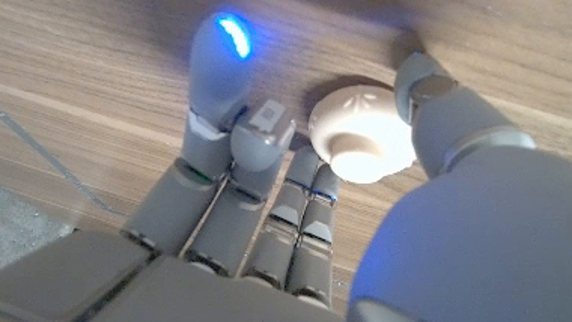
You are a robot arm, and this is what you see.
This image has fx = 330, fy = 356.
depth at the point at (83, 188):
42 centimeters
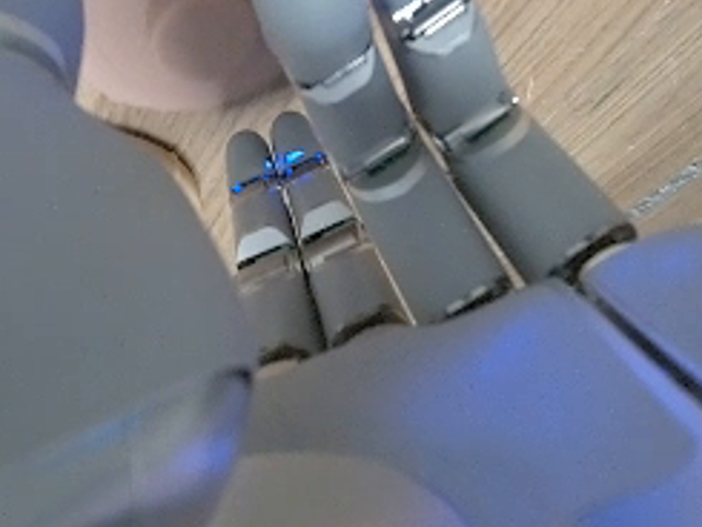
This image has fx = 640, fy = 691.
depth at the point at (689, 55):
27 centimeters
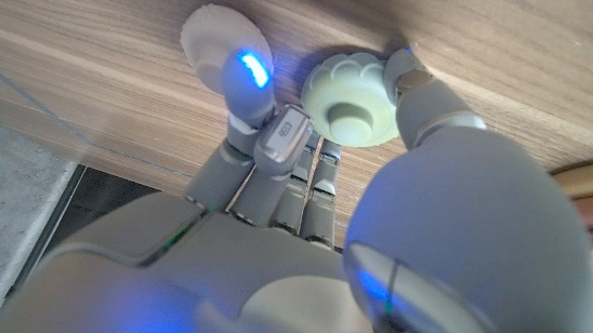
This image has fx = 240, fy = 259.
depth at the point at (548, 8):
9 centimeters
